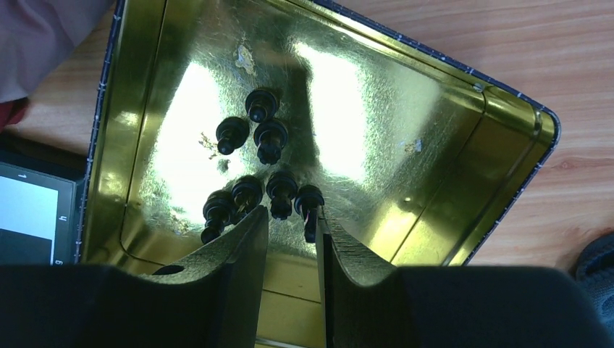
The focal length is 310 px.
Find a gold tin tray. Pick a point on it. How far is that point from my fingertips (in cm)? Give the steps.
Where the fingertips would meet: at (291, 213), depth ≈ 14.9 cm
Gold tin tray: at (421, 146), depth ≈ 17.5 cm
Forward = object depth - fingertip depth = 17.5 - 14.9 = 2.6 cm
Right of the fingertips ≈ 7.2 cm
Down from the fingertips ≈ -3.4 cm
Distance = √(forward² + right² + down²) = √(2.6² + 7.2² + (-3.4)²) = 8.4 cm
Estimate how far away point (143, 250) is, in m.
0.19
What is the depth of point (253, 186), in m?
0.17
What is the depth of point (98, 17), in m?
0.11
